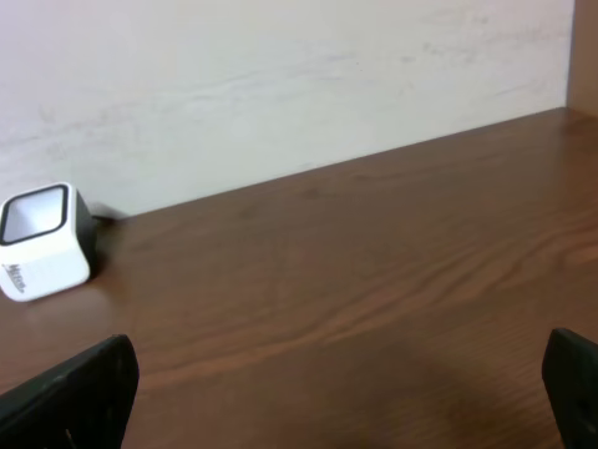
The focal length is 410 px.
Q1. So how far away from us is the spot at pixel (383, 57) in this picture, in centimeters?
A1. Approx. 57.0 cm

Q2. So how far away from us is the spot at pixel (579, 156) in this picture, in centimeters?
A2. Approx. 50.2 cm

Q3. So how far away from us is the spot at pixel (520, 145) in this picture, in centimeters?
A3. Approx. 56.3 cm

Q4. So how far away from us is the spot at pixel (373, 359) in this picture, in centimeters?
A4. Approx. 30.3 cm

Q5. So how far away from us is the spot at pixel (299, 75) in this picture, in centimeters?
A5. Approx. 56.3 cm

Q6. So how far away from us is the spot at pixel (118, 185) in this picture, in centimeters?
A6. Approx. 59.1 cm

